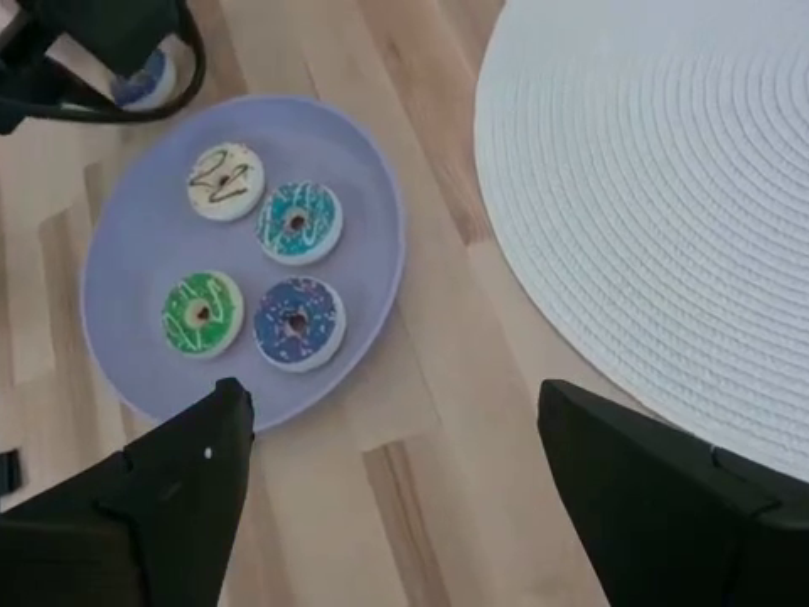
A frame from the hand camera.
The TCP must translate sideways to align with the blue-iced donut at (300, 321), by 0.034 metres left.
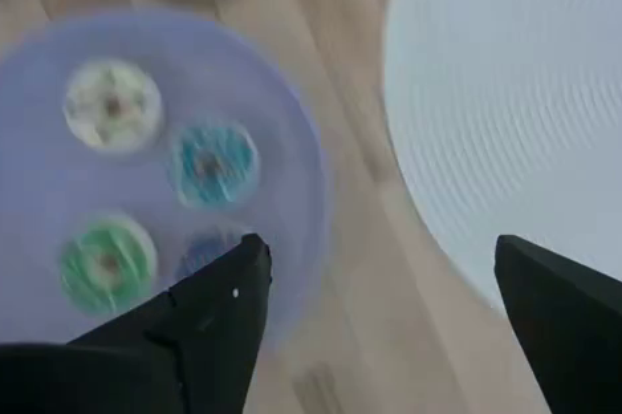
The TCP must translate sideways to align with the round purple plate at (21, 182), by 0.182 metres left.
